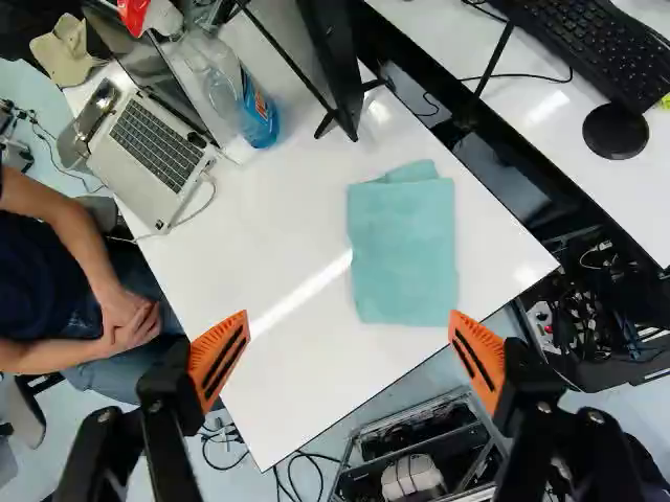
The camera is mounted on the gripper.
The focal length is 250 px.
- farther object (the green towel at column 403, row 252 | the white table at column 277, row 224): white table
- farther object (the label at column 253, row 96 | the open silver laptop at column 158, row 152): open silver laptop
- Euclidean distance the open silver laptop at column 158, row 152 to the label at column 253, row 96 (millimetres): 293
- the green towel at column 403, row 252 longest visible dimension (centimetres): 26.1
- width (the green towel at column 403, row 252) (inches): 6.5
